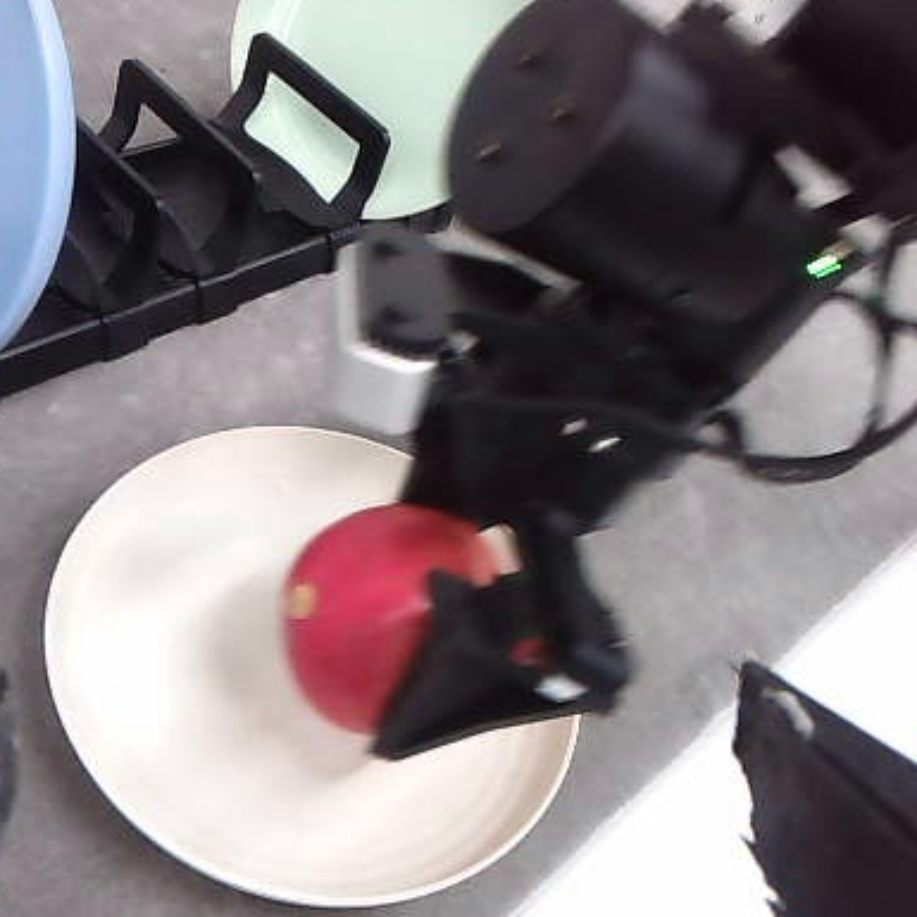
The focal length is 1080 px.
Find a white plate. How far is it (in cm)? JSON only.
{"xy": [186, 715], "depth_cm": 39.0}
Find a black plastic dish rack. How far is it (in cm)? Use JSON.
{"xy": [196, 225], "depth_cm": 55.4}
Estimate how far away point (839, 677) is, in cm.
49.7
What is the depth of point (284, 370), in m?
0.535
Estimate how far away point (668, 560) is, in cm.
51.7
